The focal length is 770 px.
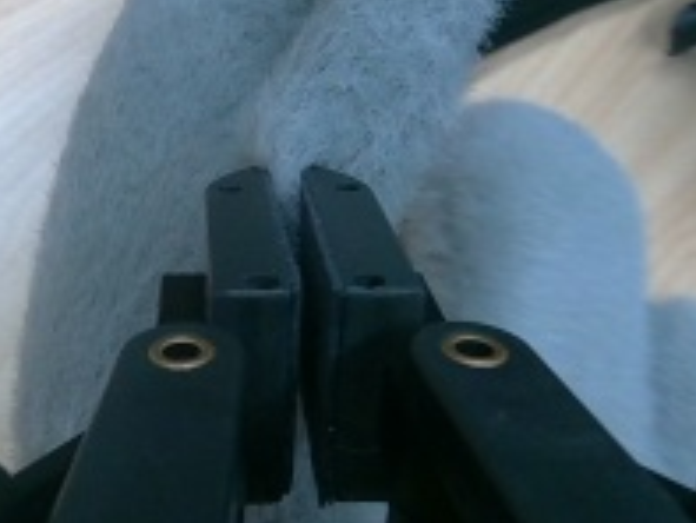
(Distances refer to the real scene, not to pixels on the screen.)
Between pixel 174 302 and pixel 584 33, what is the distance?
0.27 metres

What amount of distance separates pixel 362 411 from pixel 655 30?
0.973 ft

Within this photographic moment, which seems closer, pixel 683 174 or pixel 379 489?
pixel 379 489

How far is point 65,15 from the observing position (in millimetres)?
238

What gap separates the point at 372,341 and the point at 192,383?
2.3 centimetres

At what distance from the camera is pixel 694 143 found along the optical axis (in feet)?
1.03

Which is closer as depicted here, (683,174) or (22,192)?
(22,192)

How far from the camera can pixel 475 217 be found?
0.23 m

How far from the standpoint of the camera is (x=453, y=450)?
69 millimetres

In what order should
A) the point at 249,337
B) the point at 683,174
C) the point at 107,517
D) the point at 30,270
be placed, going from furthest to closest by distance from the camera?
the point at 683,174, the point at 30,270, the point at 249,337, the point at 107,517

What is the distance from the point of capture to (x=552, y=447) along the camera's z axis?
2.61 inches

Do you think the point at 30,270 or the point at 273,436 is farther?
the point at 30,270

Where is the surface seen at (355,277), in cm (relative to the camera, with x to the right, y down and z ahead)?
(0.0, 0.2, 8.8)

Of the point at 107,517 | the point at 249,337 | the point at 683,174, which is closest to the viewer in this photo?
the point at 107,517

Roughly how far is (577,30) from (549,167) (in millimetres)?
98

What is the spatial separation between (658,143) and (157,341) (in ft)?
0.89

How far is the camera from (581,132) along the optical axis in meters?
0.26

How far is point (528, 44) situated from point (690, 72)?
0.07m

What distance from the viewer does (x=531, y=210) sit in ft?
0.79

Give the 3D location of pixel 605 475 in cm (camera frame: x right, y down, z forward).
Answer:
(2.0, 1.7, 6.3)

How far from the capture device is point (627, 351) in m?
0.24

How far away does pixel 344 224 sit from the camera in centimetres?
10.1

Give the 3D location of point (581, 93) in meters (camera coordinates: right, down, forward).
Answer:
(0.086, -0.064, 0.305)
